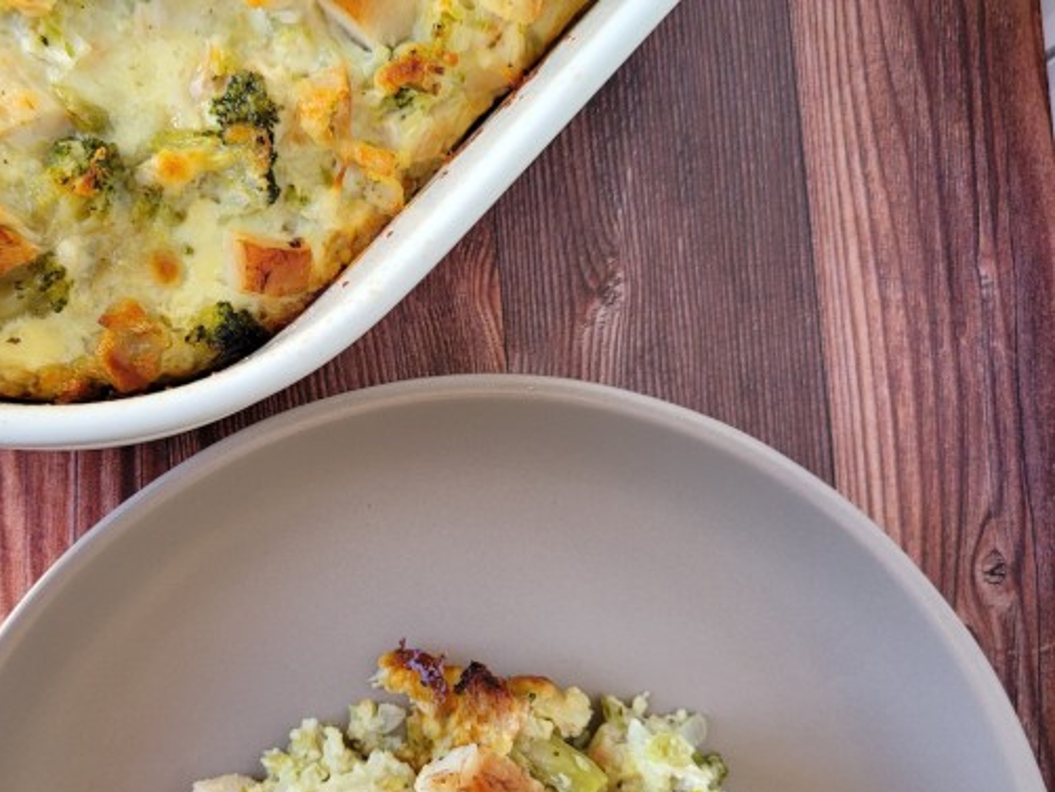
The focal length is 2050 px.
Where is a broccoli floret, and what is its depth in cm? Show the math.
Pixel: (251, 129)
Edges: (236, 74), (270, 202)
Size in the image = sqrt((270 - 236)^2 + (202 - 74)^2) = 132 px
True size: about 2.9 cm
Distance = focal length * true size / size in the image = 2050 * 2.9 / 132 = 45.0 cm
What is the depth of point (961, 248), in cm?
52.6
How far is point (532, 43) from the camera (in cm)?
48.2
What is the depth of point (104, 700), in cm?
48.9
